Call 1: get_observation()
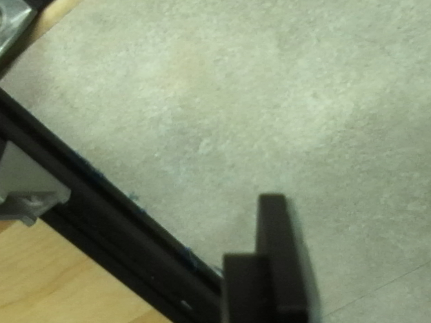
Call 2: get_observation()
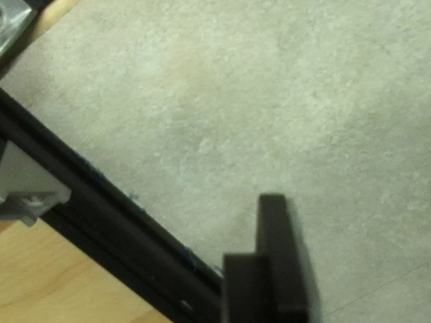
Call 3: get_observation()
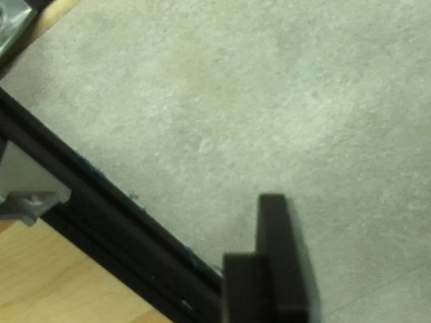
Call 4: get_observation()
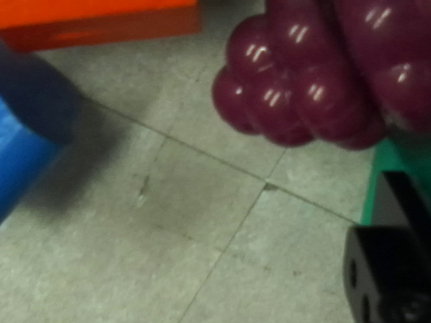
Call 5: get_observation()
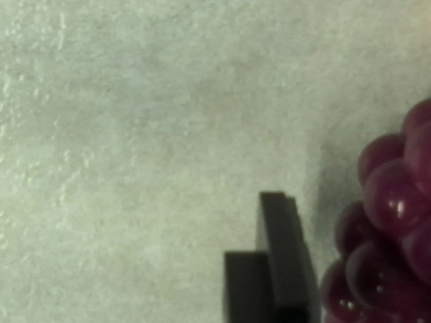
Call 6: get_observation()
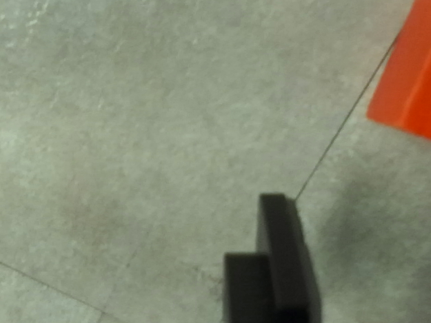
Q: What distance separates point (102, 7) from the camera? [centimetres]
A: 16.7 centimeters
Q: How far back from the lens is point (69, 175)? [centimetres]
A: 18.3 centimeters
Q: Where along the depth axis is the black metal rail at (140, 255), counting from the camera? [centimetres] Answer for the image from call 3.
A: 27.5 centimeters
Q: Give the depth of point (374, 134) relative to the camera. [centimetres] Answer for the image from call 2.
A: 26.4 centimeters
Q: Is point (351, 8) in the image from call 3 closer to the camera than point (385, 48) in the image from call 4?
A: Nope
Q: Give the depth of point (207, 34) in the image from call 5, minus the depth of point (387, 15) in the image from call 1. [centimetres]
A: -7.1 centimeters
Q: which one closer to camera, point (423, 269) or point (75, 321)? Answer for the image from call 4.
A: Point (423, 269)
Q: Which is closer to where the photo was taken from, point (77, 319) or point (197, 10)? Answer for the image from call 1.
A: Point (197, 10)
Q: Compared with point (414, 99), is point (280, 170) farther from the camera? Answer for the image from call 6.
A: Yep
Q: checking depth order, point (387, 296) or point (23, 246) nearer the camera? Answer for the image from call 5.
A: Point (387, 296)
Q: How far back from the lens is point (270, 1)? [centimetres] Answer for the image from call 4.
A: 15.1 centimeters
